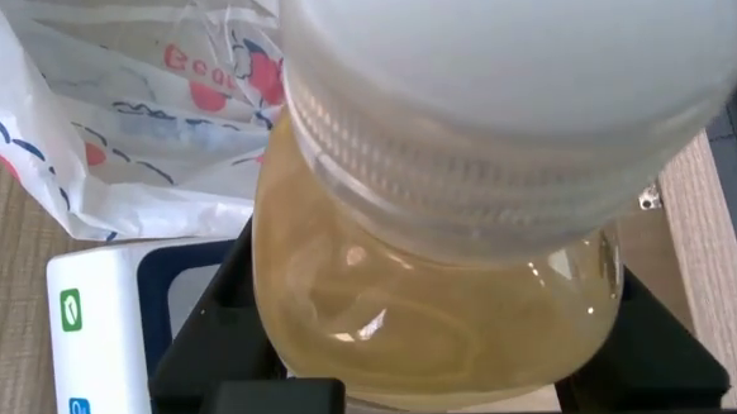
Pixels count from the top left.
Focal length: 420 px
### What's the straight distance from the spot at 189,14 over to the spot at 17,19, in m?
Roughly 0.103 m.

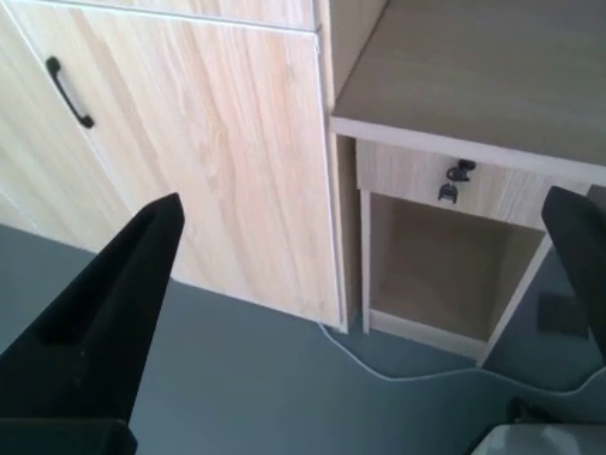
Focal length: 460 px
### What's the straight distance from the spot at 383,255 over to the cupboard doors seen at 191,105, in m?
Roughly 0.501 m.

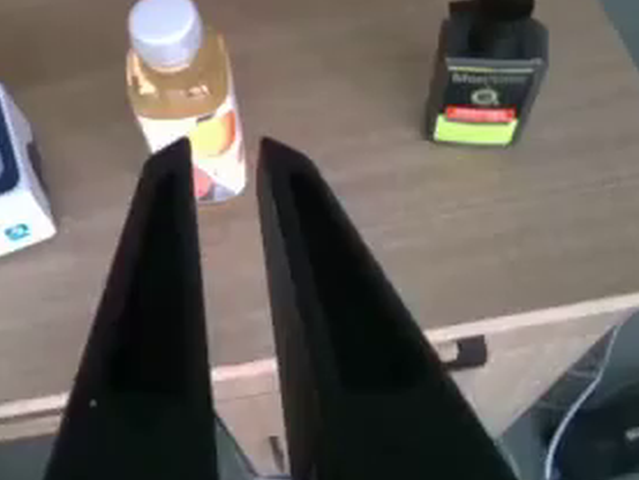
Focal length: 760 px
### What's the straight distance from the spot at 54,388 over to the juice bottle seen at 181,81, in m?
Roughly 0.232 m.

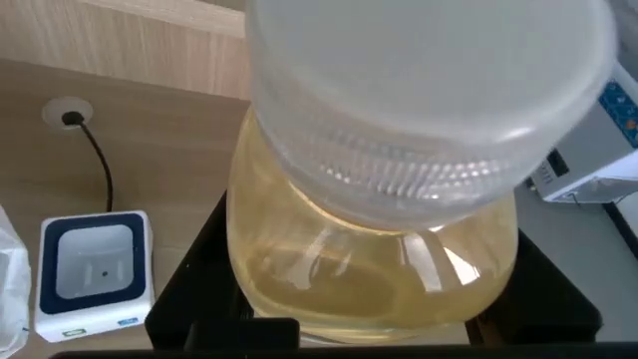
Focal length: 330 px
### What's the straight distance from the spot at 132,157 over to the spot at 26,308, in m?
Roughly 0.231 m.

